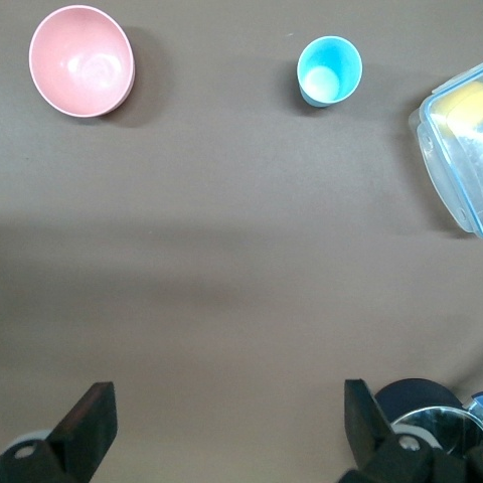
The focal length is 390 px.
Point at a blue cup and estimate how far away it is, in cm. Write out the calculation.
Position in the image: (329, 65)
Opposite edges: (318, 38), (339, 101)
Apparent size = √((339 − 318)² + (101 − 38)²) = 66 px
Real size ≈ 8.8 cm
Distance = focal length × real size / apparent size = 390 × 8.8 / 66 = 52.0 cm
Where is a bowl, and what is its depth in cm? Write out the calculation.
Position in the image: (81, 59)
Opposite edges: (35, 84), (127, 38)
Apparent size = √((127 − 35)² + (84 − 38)²) = 103 px
Real size ≈ 13.3 cm
Distance = focal length × real size / apparent size = 390 × 13.3 / 103 = 50.4 cm
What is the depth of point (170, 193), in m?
0.567
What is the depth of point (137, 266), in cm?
58.5
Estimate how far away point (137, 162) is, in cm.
56.1
